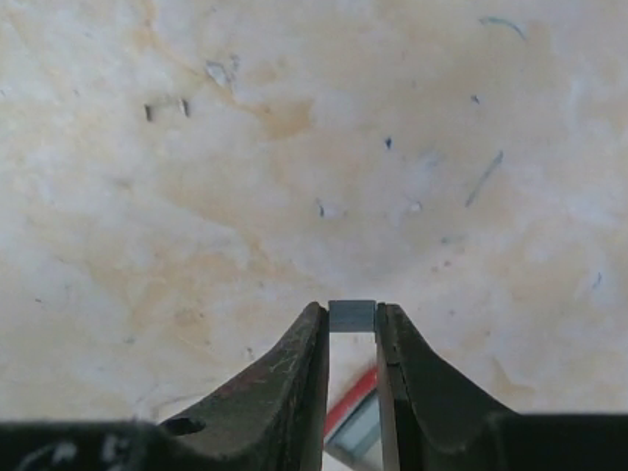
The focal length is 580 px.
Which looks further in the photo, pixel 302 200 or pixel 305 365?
pixel 302 200

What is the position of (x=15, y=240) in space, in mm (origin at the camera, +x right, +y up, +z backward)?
(-102, -2, -207)

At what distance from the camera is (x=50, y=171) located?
202mm

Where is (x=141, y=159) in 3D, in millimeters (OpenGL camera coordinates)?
(-58, 26, -203)

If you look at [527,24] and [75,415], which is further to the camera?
[75,415]

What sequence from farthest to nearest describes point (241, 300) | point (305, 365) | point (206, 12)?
1. point (241, 300)
2. point (206, 12)
3. point (305, 365)

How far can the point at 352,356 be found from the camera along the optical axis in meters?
0.224

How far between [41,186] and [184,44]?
0.068 metres

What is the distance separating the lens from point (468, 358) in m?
0.228

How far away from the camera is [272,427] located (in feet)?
0.237

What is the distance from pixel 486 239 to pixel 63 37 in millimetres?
162

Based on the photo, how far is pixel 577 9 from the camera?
200 mm

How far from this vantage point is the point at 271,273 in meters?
0.215

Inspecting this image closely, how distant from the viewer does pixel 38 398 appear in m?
0.220

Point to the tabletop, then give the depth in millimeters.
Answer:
(165, 109), 200 millimeters

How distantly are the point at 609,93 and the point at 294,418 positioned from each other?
0.617 ft

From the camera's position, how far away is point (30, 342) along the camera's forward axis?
0.215 m

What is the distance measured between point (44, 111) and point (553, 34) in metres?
0.178
